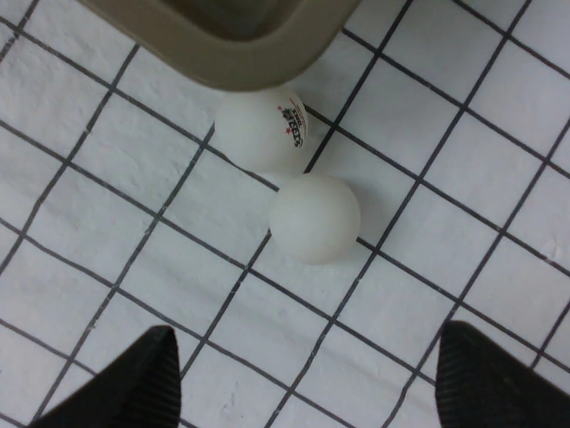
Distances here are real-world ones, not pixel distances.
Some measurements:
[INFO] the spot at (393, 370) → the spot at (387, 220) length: 7 cm
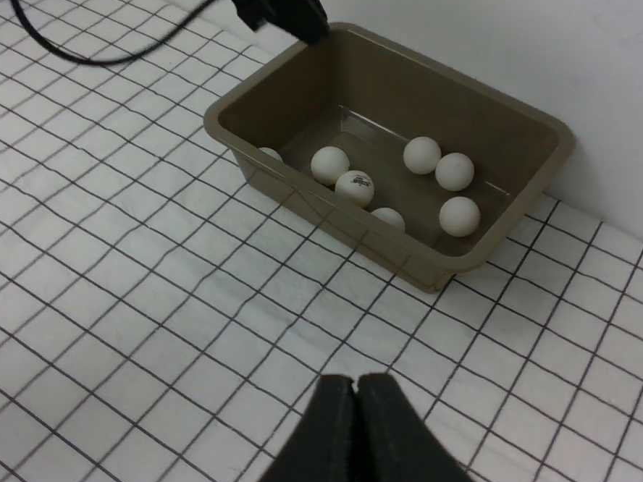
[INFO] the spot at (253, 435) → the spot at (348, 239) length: 22 cm
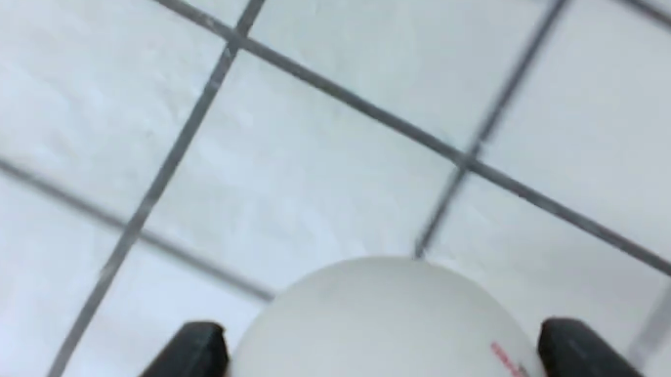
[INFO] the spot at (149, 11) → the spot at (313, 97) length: 3 cm
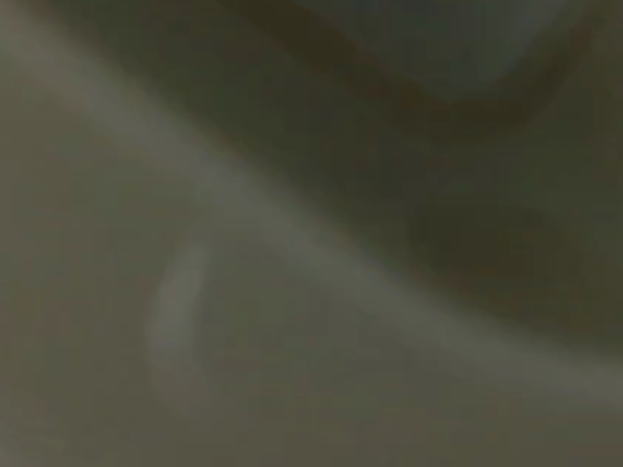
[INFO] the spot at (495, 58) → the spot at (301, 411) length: 10 cm
